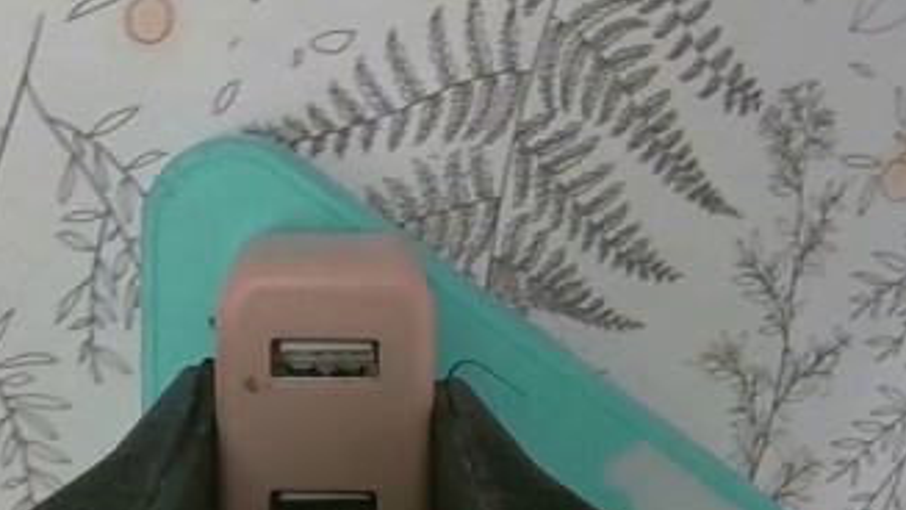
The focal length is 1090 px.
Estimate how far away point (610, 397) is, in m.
0.174
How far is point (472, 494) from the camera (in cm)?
10.0
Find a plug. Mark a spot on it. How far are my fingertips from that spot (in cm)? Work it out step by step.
Where the fingertips would meet: pixel (330, 399), depth ~ 14.9 cm
Plug: pixel (322, 317), depth ~ 12.5 cm
Ahead = object depth - fingertip depth = 12.5 - 14.9 = -2.4 cm
Right of the fingertips ~ -0.1 cm
Down from the fingertips ~ -1.2 cm
Total distance = sqrt(ahead**2 + right**2 + down**2) = sqrt((-2.4)**2 + (-0.1)**2 + (-1.2)**2) = 2.7 cm
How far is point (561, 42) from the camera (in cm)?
21.1
